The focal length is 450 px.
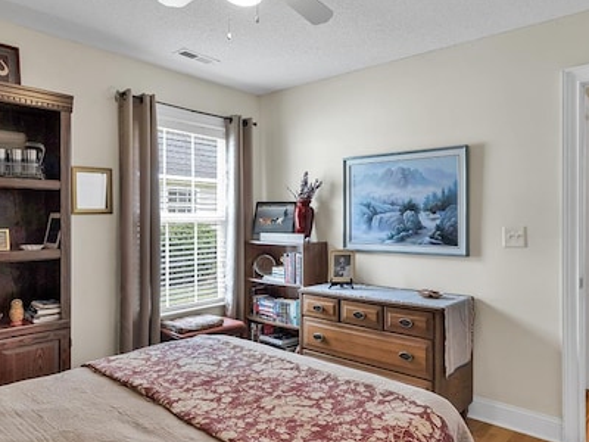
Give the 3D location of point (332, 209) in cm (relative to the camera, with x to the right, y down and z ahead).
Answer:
(34, -9, 384)

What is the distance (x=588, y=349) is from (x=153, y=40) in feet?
13.1

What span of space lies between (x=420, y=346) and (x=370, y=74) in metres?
2.16

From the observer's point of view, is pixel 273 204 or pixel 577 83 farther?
pixel 273 204

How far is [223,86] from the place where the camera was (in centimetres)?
415

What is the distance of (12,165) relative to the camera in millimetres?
2832

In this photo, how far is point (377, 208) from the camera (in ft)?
11.4

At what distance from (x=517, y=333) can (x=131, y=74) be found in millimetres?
3316

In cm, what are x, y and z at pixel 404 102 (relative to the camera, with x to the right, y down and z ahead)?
(85, -90, 335)

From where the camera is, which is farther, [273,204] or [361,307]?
[273,204]

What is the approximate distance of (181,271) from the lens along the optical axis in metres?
3.88

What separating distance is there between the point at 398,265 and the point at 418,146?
3.02 feet

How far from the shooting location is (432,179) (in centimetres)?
316

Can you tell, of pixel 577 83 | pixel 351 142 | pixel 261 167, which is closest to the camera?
pixel 577 83

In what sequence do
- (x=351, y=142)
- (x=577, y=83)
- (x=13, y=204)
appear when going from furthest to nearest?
1. (x=351, y=142)
2. (x=13, y=204)
3. (x=577, y=83)

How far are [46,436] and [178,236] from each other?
8.20 ft

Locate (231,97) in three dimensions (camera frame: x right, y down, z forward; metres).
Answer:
(-0.55, -1.13, 4.23)

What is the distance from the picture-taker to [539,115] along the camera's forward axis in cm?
268

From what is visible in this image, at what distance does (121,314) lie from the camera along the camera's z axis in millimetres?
3337

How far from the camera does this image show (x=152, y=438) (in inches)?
55.1

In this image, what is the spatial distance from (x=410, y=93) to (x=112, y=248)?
2.48 m

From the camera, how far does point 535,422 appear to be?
2646 mm

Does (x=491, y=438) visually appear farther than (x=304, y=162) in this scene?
No
